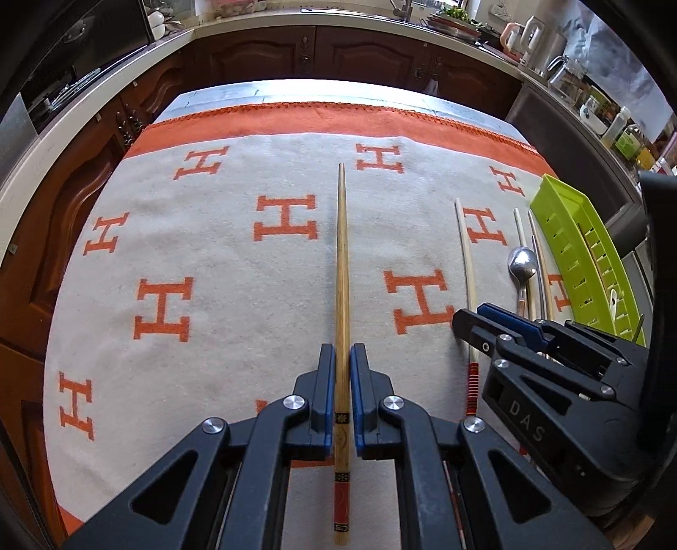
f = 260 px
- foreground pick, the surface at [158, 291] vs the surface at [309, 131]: surface at [158, 291]
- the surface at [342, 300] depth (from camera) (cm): 14.2
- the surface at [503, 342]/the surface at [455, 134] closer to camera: surface at [503, 342]
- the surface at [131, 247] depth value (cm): 16.1
